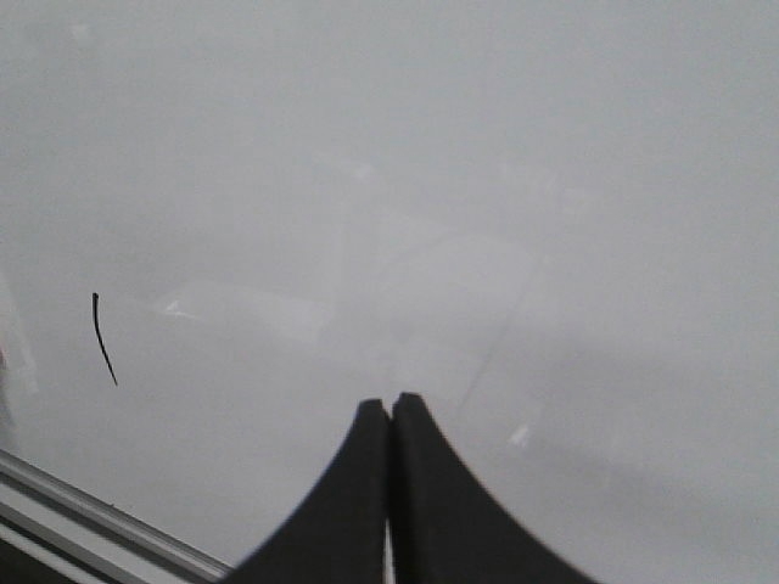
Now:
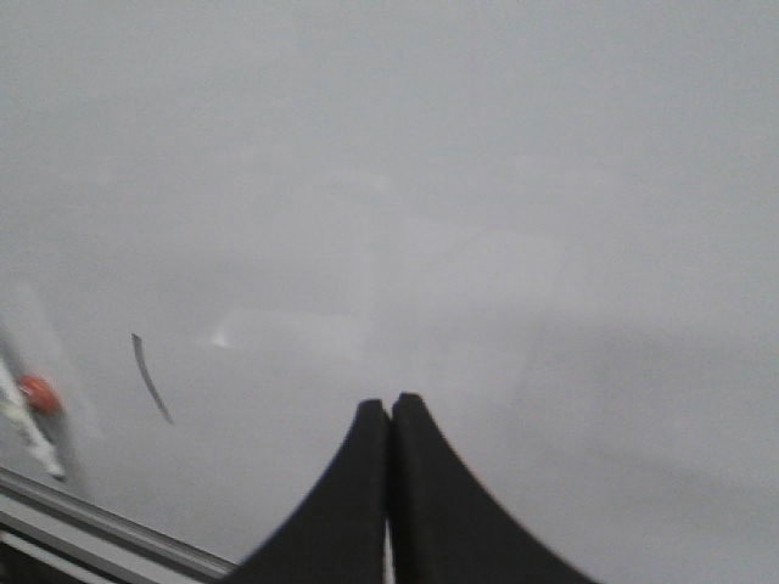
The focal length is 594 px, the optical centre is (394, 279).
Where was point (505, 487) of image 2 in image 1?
hidden
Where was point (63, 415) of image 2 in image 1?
[4, 366]
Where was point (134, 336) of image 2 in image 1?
[95, 295]
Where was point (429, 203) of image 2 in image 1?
[405, 204]
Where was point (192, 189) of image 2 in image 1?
[172, 156]
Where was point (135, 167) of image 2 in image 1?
[115, 125]
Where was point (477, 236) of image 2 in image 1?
[447, 241]
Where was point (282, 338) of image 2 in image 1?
[243, 315]
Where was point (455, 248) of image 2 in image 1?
[425, 250]
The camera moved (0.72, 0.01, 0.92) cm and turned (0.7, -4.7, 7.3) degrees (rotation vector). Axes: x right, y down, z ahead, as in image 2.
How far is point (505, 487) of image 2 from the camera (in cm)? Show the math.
In image 1: hidden, so can't triangulate
Estimated depth ~ 27.6 cm
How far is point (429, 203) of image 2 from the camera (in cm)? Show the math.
In image 1: (405, 204)
Lens distortion: small
Corrected for the turn = (405, 204) rotated by (-0.7, 4.7, -7.3) degrees = (445, 207)
Shift in x = 445 - 429 = 16 px
Pixels from centre = 445 - 394 = 51 px
Depth = (focal length * move right - pixels from centre * move ahead) / shift = (594 * 0.72 - 51 * 0.92) / 16 = (427.68 - 46.92) / 16 = 380.76 / 16 = 23.8 cm
